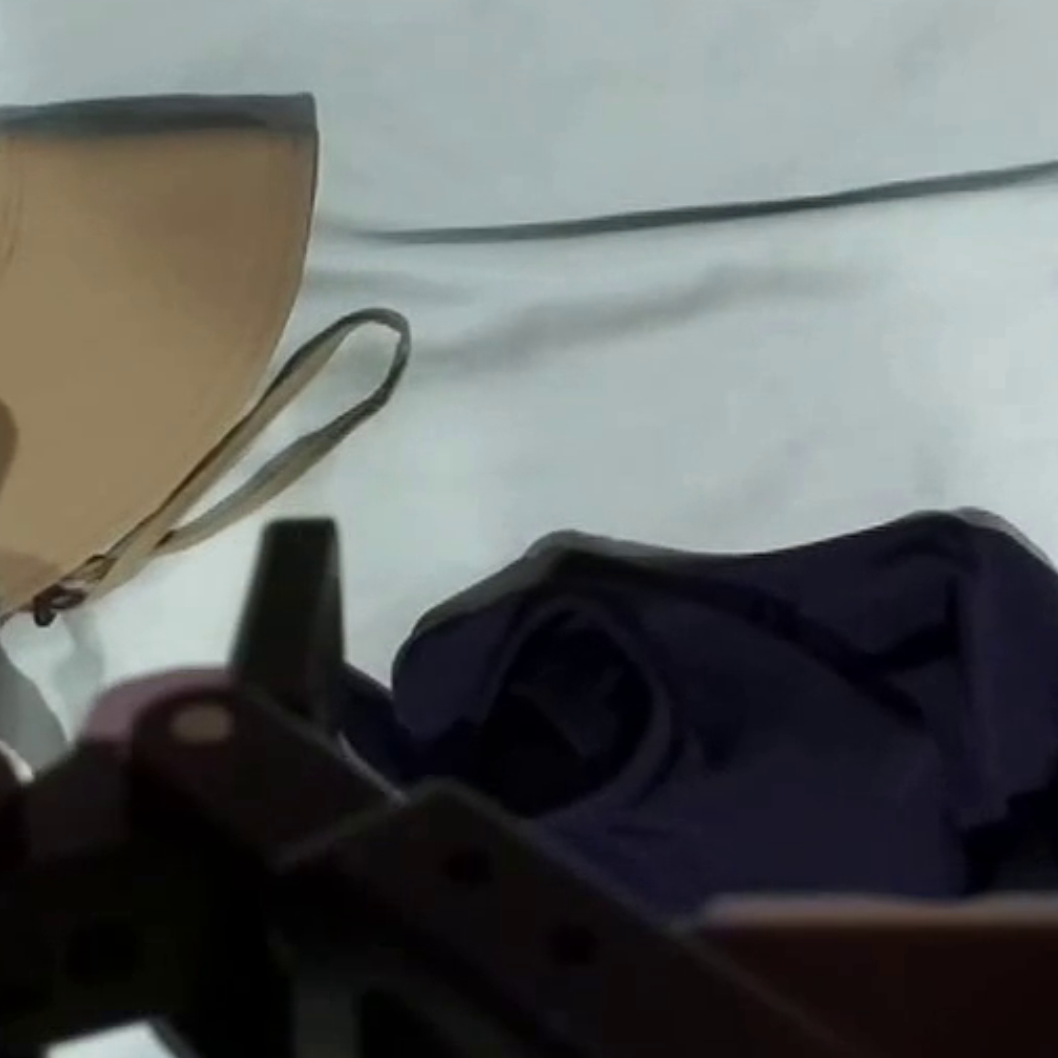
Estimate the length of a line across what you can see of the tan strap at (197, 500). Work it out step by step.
Actual span ≈ 13.5 cm
Edge pixels: (80, 603), (406, 320)
Span in pixels = √((406 - 80)² + (603 - 320)²) = 432 px
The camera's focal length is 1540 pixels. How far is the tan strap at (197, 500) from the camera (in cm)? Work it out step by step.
Distance = focal length · actual span / span in pixels = 1540 · 13.5 / 432 = 48.1 cm
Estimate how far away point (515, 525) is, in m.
0.492
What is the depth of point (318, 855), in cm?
9.4
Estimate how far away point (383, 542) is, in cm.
48.7
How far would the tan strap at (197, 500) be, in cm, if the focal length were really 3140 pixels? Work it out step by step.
Distance = focal length · actual span / span in pixels = 3140 · 13.5 / 432 = 98.1 cm
